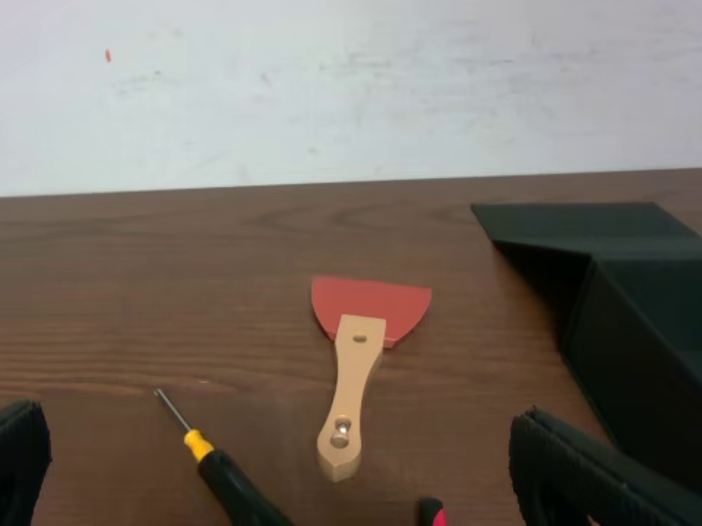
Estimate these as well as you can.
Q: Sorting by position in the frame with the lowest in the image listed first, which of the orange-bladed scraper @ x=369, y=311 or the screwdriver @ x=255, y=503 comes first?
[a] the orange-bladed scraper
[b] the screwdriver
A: b
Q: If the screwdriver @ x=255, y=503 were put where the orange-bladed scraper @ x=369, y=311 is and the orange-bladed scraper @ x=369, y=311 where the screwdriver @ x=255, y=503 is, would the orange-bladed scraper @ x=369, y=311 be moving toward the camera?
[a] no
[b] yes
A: b
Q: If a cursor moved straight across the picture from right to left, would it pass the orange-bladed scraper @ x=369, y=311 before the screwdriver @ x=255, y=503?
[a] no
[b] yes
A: b
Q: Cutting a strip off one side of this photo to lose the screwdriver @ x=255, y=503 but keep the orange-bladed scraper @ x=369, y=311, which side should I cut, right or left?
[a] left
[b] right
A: a
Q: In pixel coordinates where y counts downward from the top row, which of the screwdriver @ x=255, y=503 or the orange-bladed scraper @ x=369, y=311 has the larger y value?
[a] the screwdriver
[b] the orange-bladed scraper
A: a
